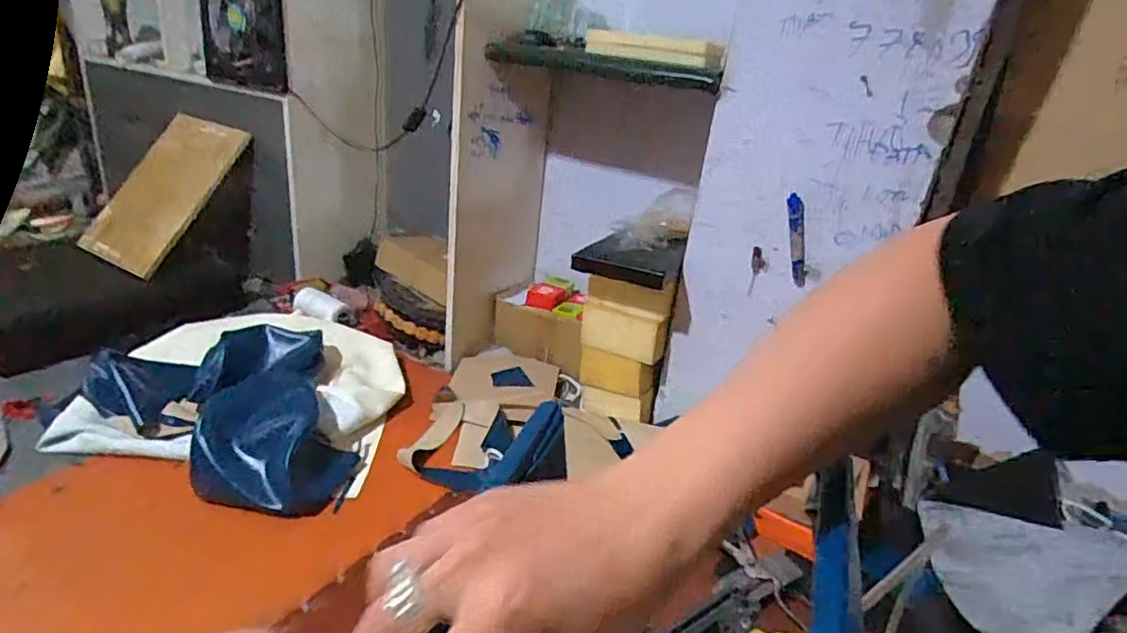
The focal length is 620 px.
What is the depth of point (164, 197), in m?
1.36
